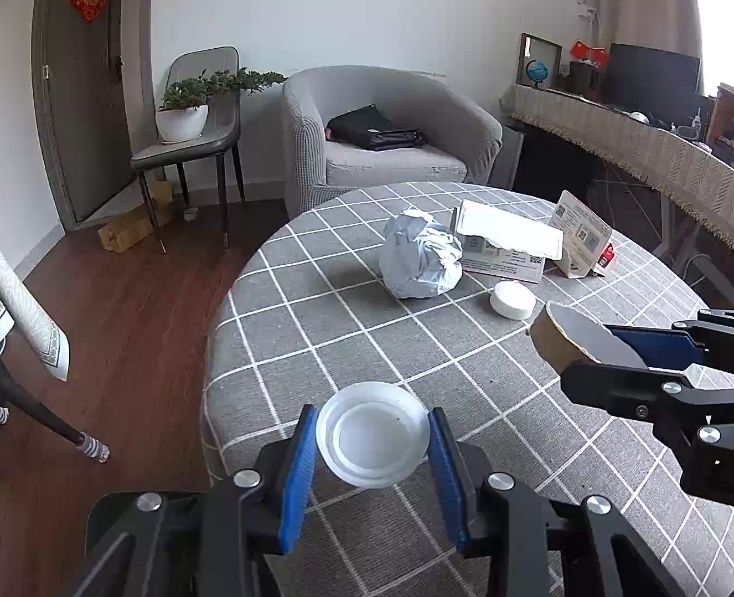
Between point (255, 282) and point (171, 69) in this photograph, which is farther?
point (171, 69)

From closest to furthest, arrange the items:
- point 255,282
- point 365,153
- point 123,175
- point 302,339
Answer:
point 302,339, point 255,282, point 365,153, point 123,175

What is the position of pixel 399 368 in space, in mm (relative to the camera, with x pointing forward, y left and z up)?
(173, -17, -36)

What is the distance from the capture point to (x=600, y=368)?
0.102 metres

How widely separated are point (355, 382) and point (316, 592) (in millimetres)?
101

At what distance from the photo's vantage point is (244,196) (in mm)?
1605

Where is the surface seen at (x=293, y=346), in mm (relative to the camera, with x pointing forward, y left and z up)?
(181, 40, -26)

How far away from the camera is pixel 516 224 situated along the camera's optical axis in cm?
20.6

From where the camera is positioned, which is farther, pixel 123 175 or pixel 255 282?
pixel 123 175

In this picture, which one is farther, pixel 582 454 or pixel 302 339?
pixel 302 339

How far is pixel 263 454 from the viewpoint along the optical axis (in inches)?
3.42

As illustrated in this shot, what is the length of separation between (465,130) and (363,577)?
1.245 m

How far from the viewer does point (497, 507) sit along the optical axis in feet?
0.213

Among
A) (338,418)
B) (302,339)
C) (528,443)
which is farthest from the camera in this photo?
(302,339)

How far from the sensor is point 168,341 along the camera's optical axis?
2.850 feet

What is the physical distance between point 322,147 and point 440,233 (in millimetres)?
837

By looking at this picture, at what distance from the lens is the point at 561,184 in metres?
1.416

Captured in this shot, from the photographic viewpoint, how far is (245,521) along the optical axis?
60mm

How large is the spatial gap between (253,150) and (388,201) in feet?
4.596

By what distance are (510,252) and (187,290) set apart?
1.092m

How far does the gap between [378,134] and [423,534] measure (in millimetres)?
1206

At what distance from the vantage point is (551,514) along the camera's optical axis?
62 mm

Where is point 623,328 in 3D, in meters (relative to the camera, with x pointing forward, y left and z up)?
(0.125, -0.119, -0.011)
